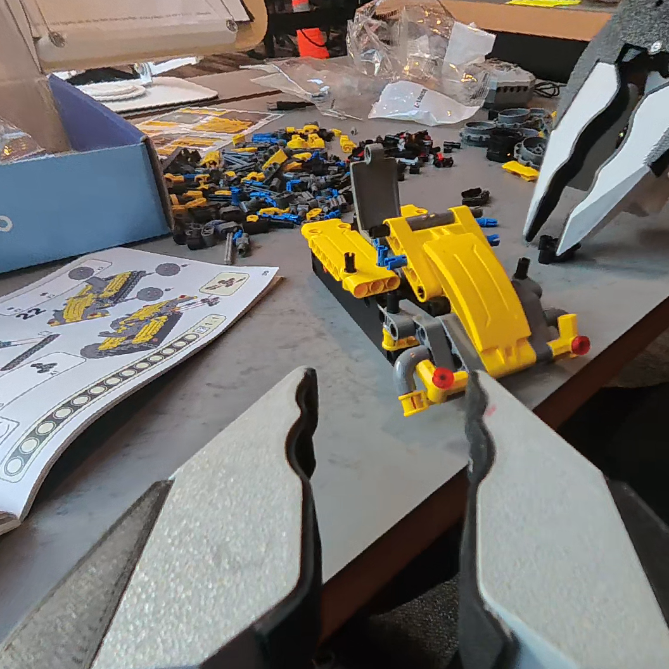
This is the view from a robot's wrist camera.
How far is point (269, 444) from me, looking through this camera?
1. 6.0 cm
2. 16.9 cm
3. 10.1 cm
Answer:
3
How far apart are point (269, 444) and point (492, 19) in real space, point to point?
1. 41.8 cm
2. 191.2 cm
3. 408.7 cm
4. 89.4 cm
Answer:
4
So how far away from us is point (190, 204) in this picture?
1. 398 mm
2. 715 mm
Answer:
1
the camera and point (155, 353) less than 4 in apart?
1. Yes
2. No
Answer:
2
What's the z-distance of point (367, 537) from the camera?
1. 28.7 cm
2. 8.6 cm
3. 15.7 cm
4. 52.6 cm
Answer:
3
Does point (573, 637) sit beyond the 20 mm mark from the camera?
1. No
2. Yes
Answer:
2
